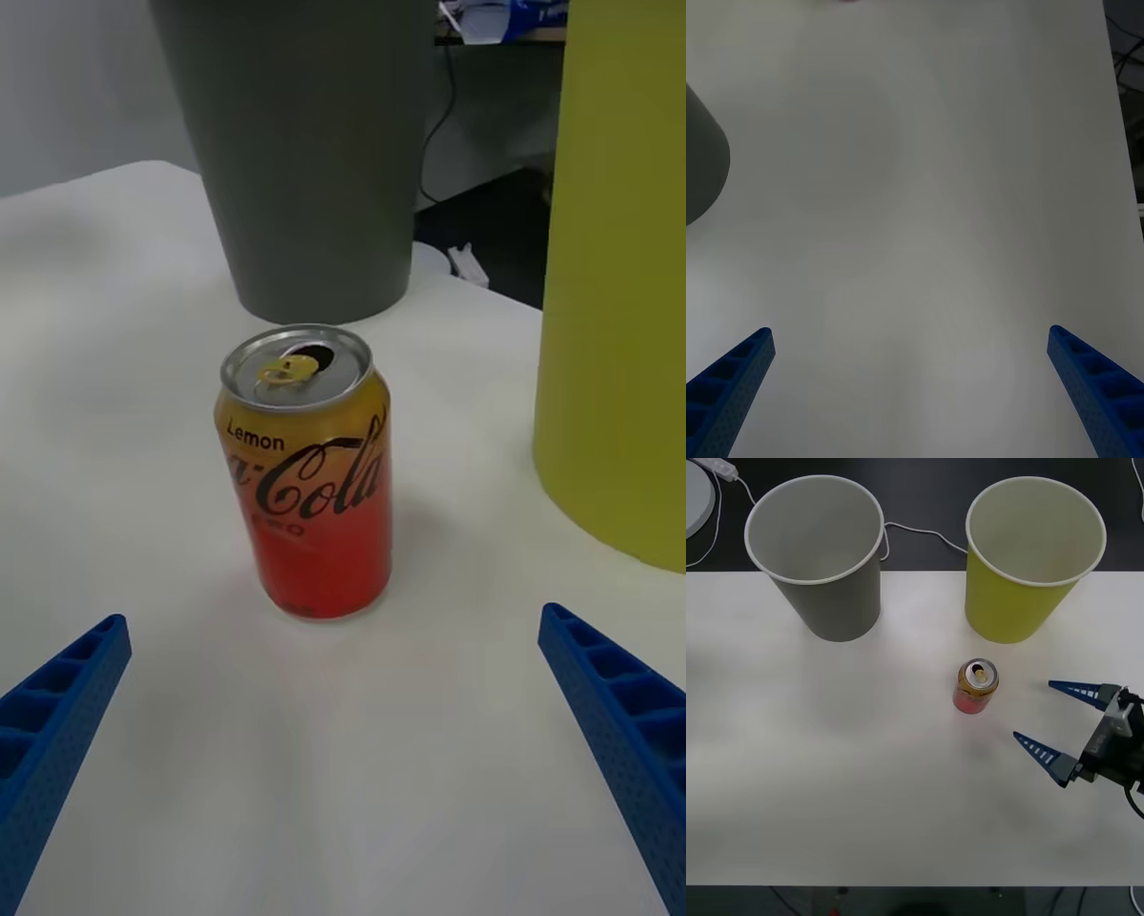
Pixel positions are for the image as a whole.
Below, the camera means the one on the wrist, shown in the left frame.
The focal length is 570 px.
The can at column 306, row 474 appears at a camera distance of 7.6 in.
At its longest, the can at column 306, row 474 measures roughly 5.1 in.
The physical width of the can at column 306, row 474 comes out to 2.4 in.
